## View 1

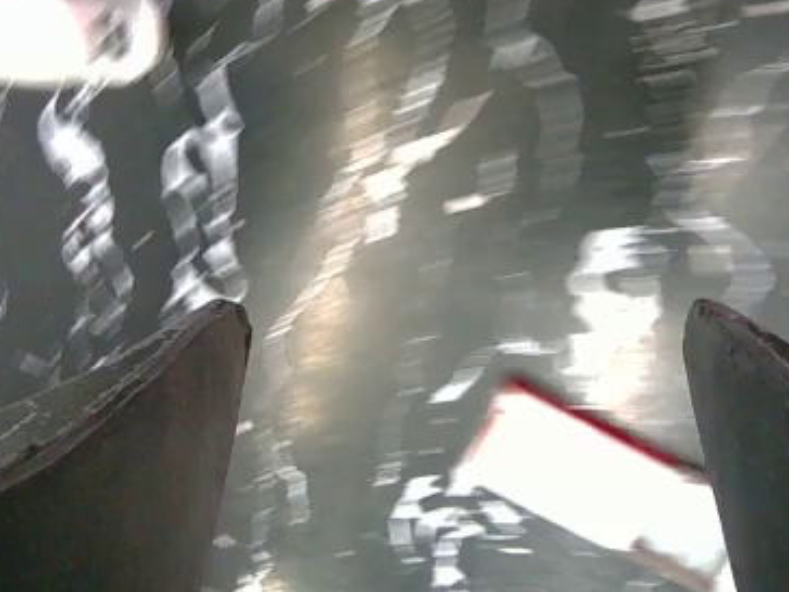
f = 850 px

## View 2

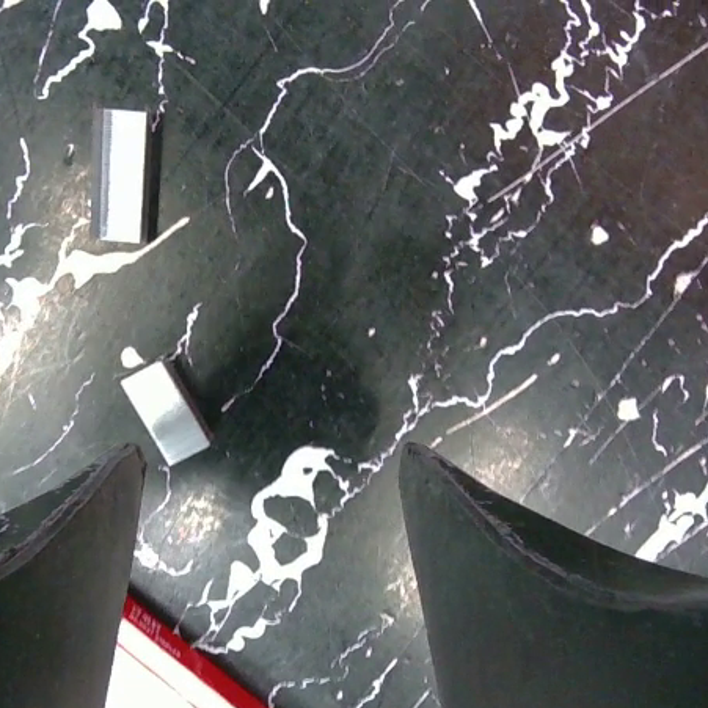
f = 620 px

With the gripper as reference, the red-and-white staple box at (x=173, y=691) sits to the left.
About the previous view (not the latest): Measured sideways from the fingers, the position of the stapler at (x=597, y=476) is 5 cm right.
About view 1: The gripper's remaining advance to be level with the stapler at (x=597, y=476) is 5 cm.
